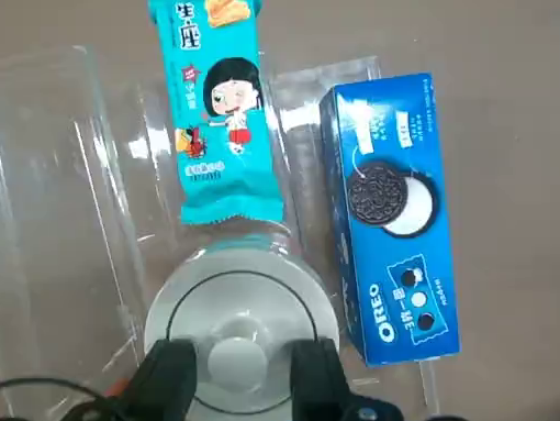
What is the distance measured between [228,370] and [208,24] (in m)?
0.16

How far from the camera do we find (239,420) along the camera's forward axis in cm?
16.9

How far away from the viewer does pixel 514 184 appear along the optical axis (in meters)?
0.35

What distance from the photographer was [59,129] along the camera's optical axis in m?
0.33

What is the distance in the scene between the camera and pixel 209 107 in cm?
20.8

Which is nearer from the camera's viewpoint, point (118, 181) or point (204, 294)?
point (204, 294)

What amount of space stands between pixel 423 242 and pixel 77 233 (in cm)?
25.9

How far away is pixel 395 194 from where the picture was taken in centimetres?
25.9

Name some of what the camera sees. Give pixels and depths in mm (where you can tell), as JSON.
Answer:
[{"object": "acrylic rack", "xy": [18, 176]}, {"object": "teal snack packet", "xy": [216, 100], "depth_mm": 208}, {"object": "blue Oreo box", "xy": [392, 214], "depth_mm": 260}, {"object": "glass cookie jar", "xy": [238, 330]}]

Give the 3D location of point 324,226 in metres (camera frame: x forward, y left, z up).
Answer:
(0.344, -0.036, -0.014)

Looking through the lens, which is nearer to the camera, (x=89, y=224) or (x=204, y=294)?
(x=204, y=294)

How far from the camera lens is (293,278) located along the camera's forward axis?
168 mm

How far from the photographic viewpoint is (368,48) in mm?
337

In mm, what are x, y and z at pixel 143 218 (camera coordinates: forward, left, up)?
(335, 109, -6)

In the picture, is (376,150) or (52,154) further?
(52,154)

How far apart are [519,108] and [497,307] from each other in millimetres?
165

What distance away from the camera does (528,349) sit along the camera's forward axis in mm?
361

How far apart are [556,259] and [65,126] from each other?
0.41 metres
